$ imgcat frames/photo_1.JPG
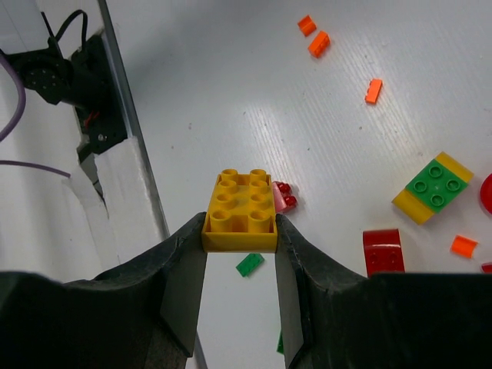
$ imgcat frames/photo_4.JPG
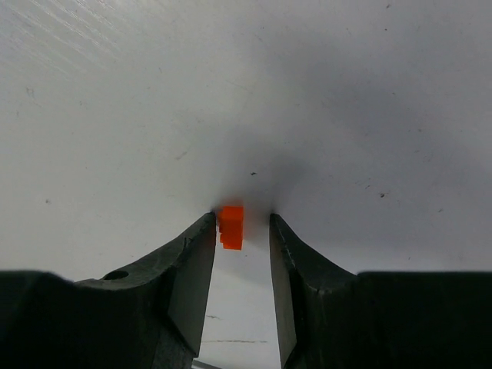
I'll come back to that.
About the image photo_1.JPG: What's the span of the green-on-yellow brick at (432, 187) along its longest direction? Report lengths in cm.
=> close to 6.1 cm
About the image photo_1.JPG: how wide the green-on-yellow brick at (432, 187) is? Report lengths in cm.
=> Maybe 3.2 cm.
